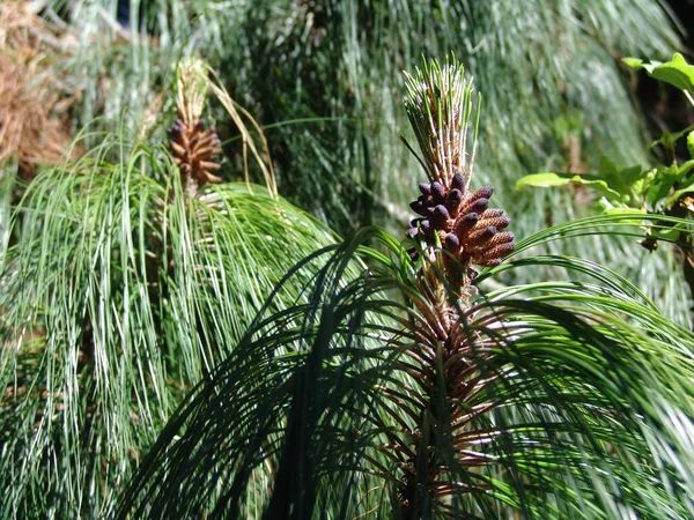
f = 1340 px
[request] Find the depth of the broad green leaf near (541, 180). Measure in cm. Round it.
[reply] I'd estimate 100 cm.
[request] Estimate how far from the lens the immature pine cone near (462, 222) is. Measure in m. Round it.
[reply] 0.80 m or so.
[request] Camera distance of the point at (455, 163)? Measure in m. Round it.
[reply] 0.83 m.
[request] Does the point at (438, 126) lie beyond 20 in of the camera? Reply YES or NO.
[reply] YES
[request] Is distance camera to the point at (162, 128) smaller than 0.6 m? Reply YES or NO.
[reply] NO
